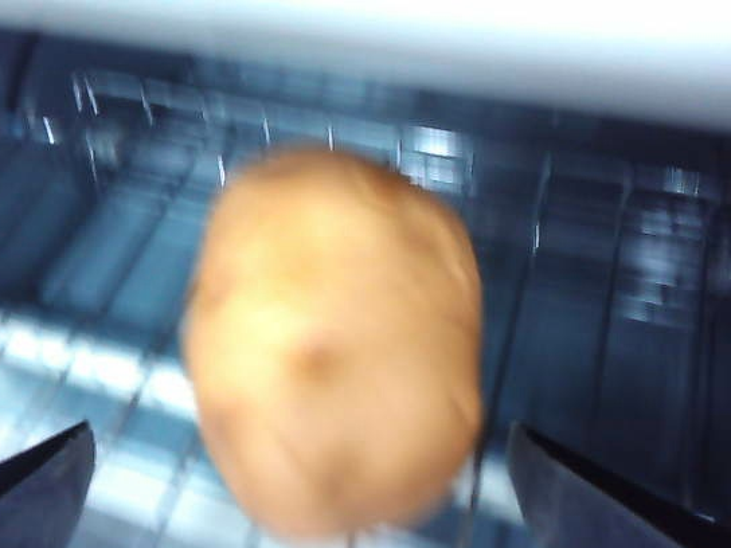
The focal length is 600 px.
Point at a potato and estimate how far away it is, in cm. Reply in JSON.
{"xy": [332, 332], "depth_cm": 10.9}
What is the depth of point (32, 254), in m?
0.231
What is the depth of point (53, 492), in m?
0.087
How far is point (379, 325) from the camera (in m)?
0.111
